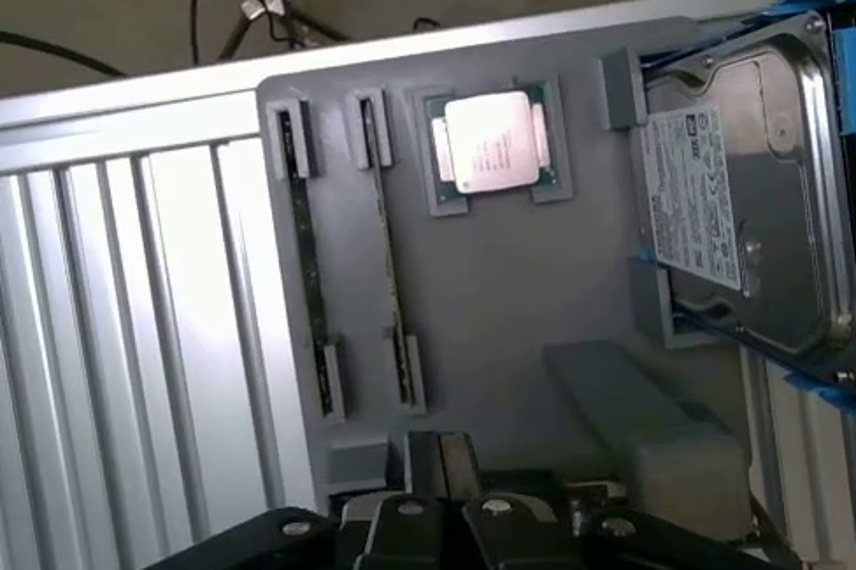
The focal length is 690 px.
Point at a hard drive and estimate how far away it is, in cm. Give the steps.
Location: (744, 195)
Endpoints: (724, 43), (761, 350)
Span in pixels = √((761 − 724)² + (350 − 43)²) = 309 px
True span ≈ 9.8 cm
Depth = focal length × true span ÷ span in pixels = 690 × 9.8 ÷ 309 = 21.9 cm
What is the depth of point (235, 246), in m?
0.336
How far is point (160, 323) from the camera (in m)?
0.337
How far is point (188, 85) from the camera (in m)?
0.331
